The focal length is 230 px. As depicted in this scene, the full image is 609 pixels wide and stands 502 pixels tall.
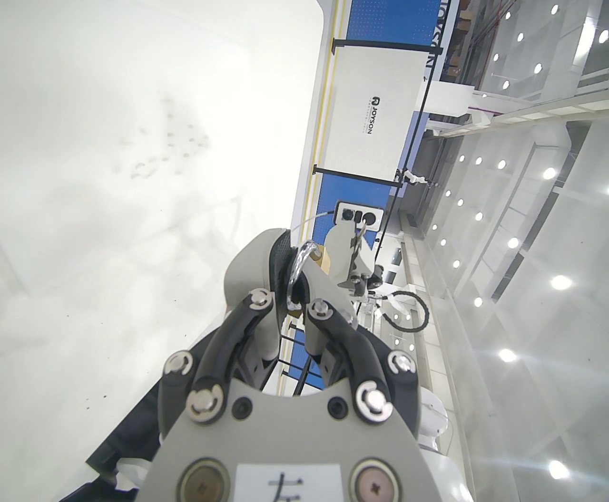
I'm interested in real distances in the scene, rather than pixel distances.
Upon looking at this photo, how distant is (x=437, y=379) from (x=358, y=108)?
5.337m

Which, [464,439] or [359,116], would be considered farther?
[464,439]

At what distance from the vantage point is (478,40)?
4.355 m

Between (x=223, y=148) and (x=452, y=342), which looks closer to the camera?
(x=223, y=148)

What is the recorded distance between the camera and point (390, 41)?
233.0 centimetres

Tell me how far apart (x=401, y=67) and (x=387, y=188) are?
1351 millimetres

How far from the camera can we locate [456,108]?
4051mm

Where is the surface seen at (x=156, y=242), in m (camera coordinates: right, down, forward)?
(-0.157, -0.009, 0.253)

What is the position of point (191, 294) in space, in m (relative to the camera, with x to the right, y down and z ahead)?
(-0.163, 0.068, 0.349)

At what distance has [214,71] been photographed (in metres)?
0.248

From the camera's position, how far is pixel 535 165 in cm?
387.9

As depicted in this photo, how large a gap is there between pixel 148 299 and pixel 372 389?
0.946 feet

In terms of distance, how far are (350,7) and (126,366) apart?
11.695 ft

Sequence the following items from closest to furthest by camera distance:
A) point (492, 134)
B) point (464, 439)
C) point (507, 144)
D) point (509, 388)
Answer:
point (509, 388), point (464, 439), point (507, 144), point (492, 134)

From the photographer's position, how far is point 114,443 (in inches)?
24.15

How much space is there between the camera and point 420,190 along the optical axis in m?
6.708

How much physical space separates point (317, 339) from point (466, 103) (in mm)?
5722

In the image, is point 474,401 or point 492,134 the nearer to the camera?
point 474,401

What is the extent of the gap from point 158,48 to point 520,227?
5.804m

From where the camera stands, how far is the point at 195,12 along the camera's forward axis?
20.0 cm

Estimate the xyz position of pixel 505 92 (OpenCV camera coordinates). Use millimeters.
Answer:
(4186, -3170, 4158)

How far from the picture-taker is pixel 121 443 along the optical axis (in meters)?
0.618

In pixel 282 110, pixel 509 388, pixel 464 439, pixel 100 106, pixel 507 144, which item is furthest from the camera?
pixel 507 144
